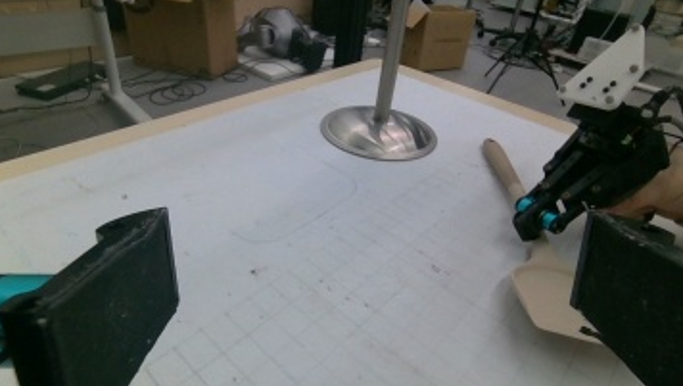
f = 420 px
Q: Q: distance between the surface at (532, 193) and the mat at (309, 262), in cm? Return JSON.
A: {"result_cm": 21.0}
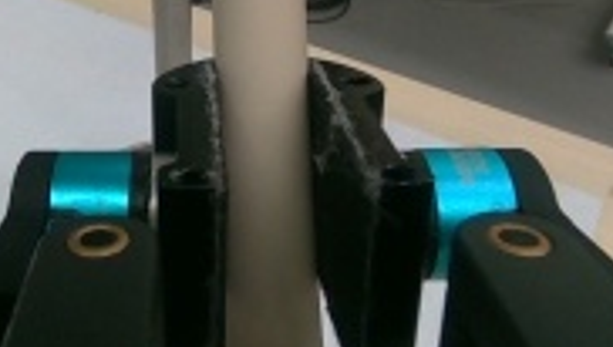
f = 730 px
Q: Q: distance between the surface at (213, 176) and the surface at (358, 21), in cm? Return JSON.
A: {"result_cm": 169.0}
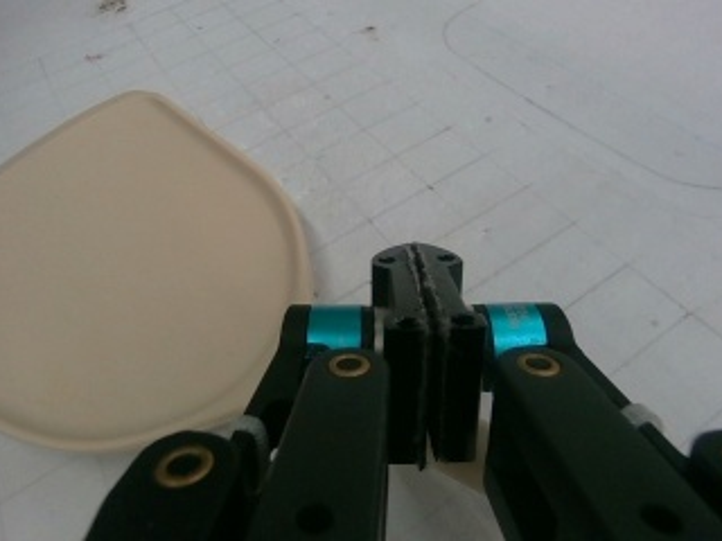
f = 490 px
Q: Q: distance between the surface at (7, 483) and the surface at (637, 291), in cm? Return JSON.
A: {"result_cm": 16.6}
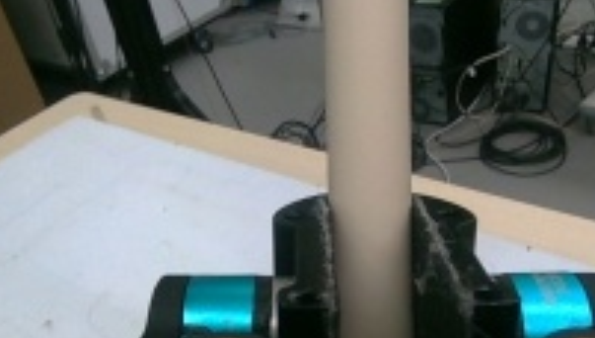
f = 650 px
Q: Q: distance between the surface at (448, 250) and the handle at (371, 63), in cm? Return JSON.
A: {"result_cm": 3.1}
